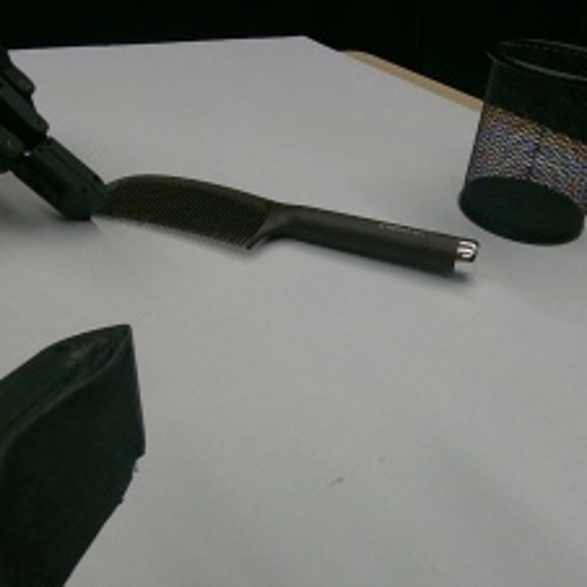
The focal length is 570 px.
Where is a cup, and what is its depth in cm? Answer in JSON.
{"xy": [559, 89], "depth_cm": 28.9}
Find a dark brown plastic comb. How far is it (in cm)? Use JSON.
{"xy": [203, 209], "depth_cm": 31.4}
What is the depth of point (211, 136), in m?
0.416
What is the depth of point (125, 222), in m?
0.307
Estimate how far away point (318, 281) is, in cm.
28.5
